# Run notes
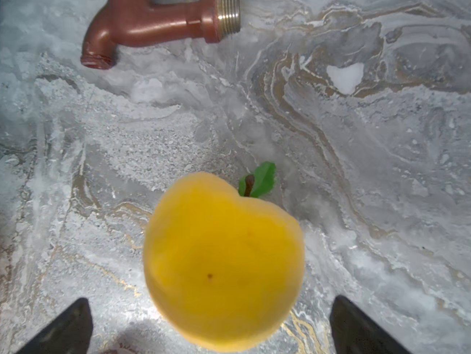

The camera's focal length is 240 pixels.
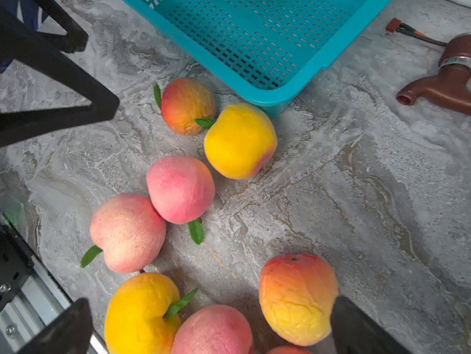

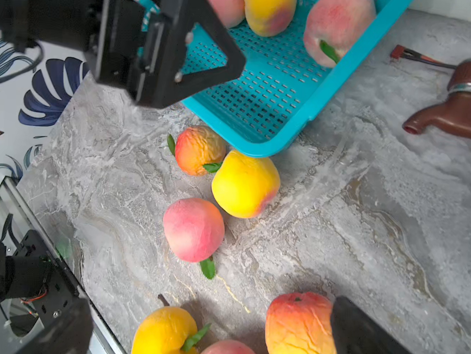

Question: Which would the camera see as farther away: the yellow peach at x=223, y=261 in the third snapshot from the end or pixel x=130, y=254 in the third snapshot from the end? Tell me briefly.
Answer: It's pixel x=130, y=254 in the third snapshot from the end.

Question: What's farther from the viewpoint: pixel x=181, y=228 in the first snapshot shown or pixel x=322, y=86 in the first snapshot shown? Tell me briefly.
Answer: Pixel x=322, y=86 in the first snapshot shown is further.

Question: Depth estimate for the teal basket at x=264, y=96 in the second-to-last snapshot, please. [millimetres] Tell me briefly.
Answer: 217 millimetres or so.

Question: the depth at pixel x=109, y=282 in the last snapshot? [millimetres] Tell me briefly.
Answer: 374 millimetres.

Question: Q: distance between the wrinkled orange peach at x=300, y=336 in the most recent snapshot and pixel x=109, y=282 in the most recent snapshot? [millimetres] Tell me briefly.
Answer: Roughly 302 millimetres.

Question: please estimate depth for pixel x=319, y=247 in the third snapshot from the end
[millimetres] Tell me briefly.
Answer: I'd say 163 millimetres.

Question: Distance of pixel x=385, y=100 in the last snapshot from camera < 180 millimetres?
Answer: No.

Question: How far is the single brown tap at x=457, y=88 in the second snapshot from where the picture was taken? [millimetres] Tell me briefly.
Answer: About 276 millimetres from the camera.

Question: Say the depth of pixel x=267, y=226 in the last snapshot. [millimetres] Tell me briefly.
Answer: Roughly 320 millimetres from the viewpoint.

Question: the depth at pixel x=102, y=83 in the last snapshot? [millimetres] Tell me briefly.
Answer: Estimated at 146 millimetres.

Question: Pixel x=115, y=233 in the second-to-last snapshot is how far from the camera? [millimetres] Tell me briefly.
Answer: It's about 239 millimetres away.

